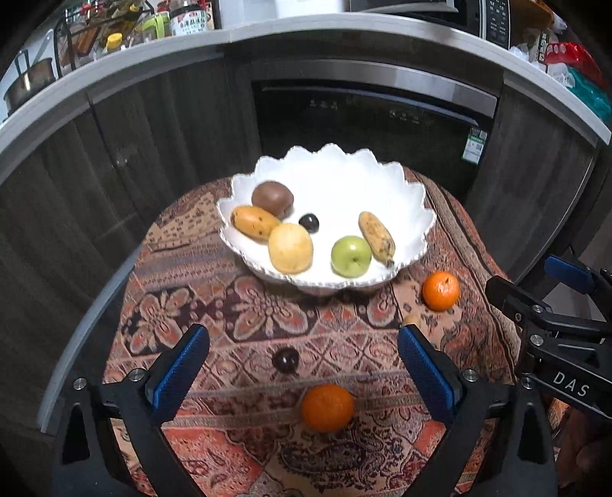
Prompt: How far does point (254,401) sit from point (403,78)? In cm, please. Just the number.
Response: 59.0

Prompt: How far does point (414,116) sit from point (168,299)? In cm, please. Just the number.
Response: 57.1

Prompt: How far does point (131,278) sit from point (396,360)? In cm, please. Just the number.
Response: 38.4

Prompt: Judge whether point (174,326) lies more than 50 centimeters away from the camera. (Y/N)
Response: N

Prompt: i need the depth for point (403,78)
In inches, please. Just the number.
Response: 13.5

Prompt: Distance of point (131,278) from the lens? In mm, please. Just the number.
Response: 298

